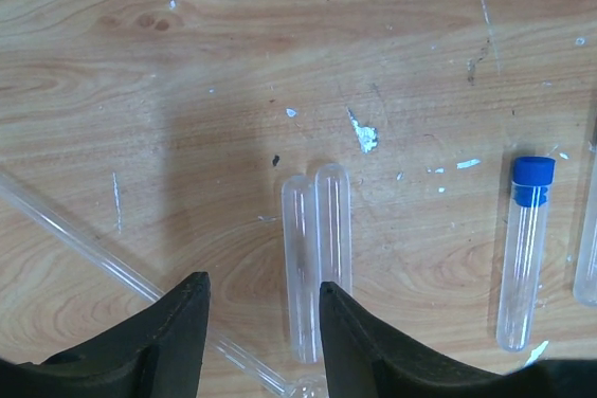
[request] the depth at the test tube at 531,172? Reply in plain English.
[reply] Around 14.9 centimetres.
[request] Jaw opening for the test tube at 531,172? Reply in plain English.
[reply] Probably around 1.5 centimetres.
